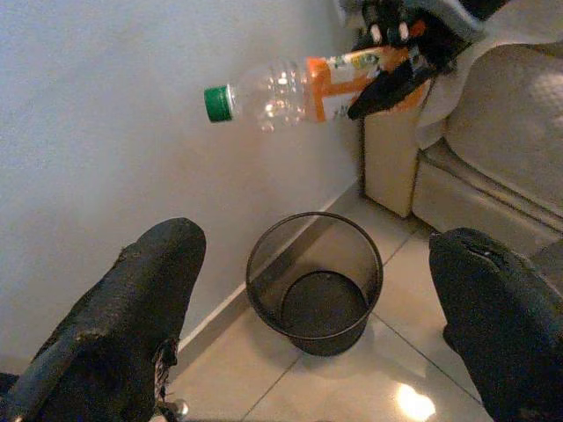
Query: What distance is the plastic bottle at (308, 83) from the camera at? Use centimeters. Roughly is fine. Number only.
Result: 29
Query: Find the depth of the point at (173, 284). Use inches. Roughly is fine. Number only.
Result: 3
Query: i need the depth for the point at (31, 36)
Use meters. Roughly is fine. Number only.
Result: 0.32
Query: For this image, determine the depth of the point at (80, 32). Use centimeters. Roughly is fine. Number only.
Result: 34
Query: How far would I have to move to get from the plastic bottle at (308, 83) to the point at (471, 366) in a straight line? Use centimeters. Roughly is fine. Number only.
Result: 26
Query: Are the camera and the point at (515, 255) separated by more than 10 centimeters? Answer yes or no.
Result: no
